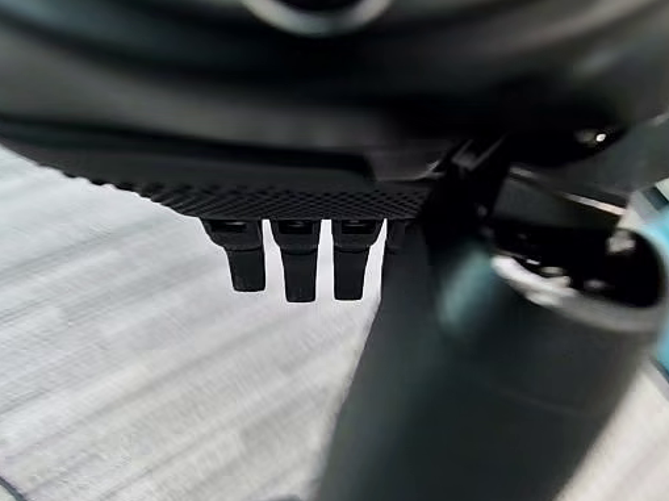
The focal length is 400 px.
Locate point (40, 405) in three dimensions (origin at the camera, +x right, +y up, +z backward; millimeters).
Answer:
(-383, -202, -518)

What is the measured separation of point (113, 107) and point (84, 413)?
0.600 metres

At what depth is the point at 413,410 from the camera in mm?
76

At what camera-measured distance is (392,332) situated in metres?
0.076

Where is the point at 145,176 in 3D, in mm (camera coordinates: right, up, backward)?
(-33, 13, -71)

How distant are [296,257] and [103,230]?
23.10 inches

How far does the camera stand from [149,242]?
0.630 m

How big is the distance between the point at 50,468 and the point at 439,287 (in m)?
0.623

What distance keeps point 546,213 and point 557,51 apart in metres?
0.025

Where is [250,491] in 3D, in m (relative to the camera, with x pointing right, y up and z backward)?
(-0.114, -0.326, -0.533)

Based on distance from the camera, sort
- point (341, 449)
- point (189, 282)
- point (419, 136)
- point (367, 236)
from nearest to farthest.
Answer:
point (419, 136) < point (341, 449) < point (367, 236) < point (189, 282)

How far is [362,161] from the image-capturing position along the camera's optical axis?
0.066m

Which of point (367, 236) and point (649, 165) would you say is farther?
point (367, 236)

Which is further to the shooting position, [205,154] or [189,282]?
[189,282]

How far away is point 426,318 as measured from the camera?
0.219 feet

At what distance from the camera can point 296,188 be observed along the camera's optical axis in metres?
0.078

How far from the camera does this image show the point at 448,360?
6.6 cm

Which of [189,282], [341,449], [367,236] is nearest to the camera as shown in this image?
[341,449]

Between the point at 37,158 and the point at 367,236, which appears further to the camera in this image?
the point at 367,236

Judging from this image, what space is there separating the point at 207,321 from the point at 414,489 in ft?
1.845

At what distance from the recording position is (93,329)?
22.35 inches

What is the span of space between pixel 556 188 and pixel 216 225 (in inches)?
3.56

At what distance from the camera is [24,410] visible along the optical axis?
51.1 cm
